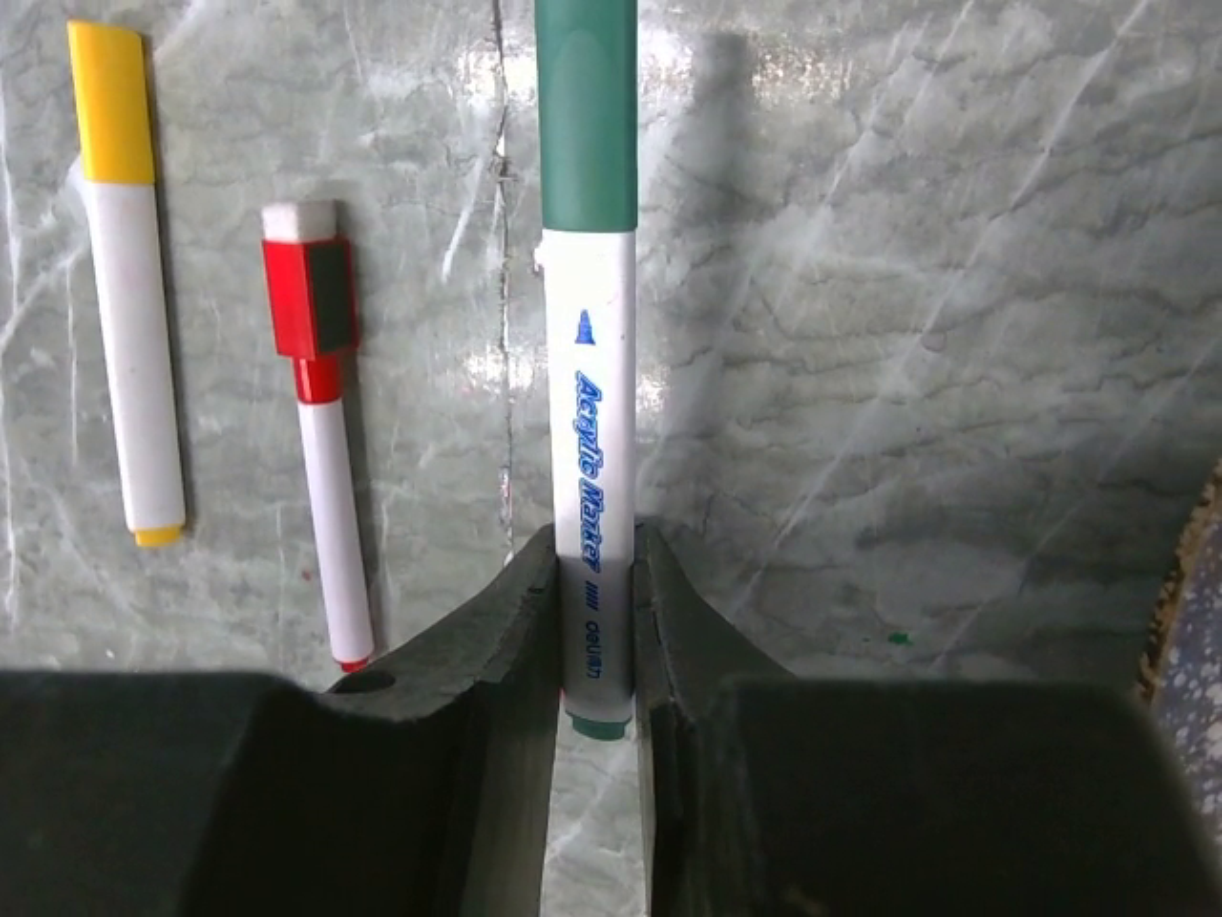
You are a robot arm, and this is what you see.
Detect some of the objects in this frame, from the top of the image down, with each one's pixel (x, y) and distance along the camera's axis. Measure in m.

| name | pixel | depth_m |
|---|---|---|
| yellow marker | [107, 60] | 0.152 |
| red dry erase marker | [306, 260] | 0.144 |

